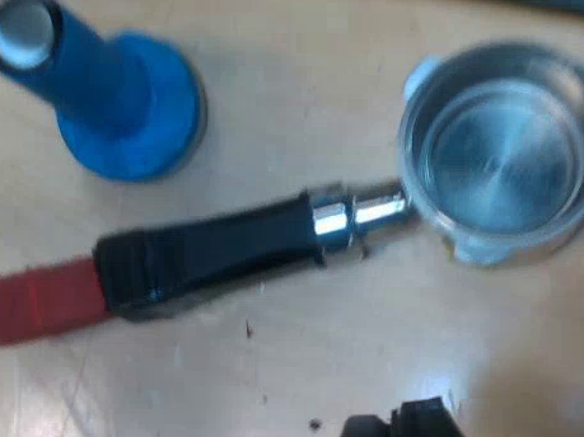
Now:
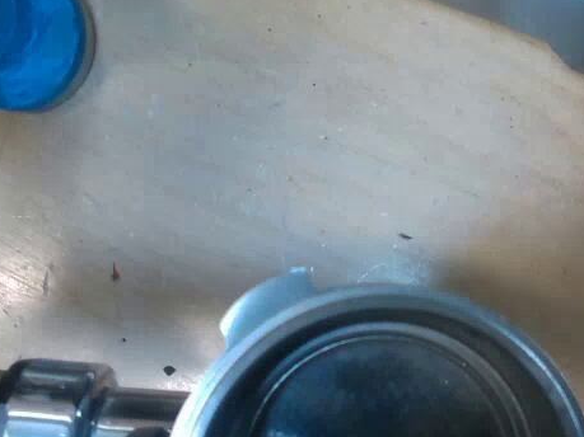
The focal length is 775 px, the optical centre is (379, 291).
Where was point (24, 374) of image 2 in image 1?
moved
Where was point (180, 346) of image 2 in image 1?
[326, 396]
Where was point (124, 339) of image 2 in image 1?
[265, 398]
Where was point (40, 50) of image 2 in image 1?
[160, 115]
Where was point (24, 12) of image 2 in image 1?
[143, 78]
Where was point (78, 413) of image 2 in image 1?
moved
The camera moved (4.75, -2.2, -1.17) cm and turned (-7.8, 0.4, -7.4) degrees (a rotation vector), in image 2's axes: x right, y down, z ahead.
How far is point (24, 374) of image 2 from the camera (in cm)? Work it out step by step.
Same point in image 1: it moved, so can't triangulate
Depth ≈ 13.0 cm
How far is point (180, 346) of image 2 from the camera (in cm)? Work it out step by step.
Same point in image 1: (326, 396)
Lens distortion: small
Corrected for the turn = (326, 396) rotated by (7.8, -0.4, 7.4) degrees = (315, 282)
Disparity in x = 315 − 180 = 135 px
Pixels from centre = 315 − 379 = -64 px
Depth = (focal length × move right − pixels from centre × move ahead) / disparity = (775 × 4.75 − (-64) × (-1.17)) / 135 = (3681.25 − 74.88) / 135 = 3606.37 / 135 = 26.7 cm
